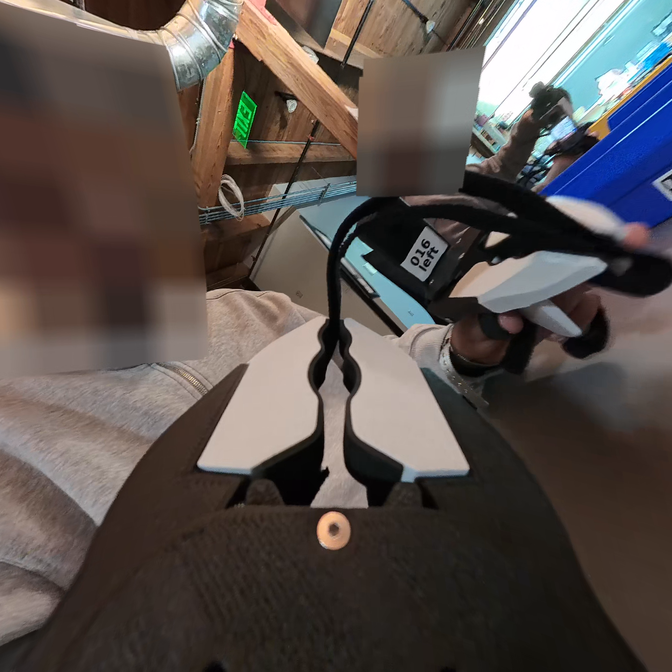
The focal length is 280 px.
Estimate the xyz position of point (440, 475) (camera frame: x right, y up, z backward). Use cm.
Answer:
(2.4, -3.2, -6.4)

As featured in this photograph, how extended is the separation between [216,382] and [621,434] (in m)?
0.355

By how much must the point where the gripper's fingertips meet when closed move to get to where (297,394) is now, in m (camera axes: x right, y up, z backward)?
(-0.011, -0.025, 0.061)

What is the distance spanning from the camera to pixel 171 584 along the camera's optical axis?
44mm

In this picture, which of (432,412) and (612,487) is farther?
(612,487)

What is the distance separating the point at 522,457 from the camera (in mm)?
201

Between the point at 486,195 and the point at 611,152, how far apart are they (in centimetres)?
33.8

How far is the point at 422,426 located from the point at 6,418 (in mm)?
345

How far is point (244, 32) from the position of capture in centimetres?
182.7

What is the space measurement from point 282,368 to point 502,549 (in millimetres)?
70

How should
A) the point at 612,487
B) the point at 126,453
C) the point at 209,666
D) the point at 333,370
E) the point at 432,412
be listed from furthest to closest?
the point at 333,370 → the point at 126,453 → the point at 612,487 → the point at 432,412 → the point at 209,666

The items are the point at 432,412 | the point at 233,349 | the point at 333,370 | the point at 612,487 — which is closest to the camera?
the point at 432,412

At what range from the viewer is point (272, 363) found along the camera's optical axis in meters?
0.097

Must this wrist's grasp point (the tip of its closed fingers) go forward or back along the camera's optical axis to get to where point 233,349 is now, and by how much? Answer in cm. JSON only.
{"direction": "forward", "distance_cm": 23.7}

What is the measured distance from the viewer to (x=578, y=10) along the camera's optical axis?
3.978 m

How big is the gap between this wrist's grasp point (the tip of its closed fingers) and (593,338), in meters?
0.193

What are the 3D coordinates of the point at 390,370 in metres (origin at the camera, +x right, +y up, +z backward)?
(0.019, -0.012, -0.095)

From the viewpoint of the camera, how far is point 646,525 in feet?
0.402

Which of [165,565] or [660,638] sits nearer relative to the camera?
[165,565]

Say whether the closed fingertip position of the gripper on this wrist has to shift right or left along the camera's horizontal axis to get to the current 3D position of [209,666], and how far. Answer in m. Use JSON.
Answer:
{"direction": "left", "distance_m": 0.016}

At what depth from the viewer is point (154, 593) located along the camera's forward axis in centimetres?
4.3

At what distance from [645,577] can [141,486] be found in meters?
0.181

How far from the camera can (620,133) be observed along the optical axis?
1.398 ft

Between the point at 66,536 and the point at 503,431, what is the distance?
1.172 ft

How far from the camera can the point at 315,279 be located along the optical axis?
4.599m

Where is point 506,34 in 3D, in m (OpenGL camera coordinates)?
(2.669, 4.712, -4.411)
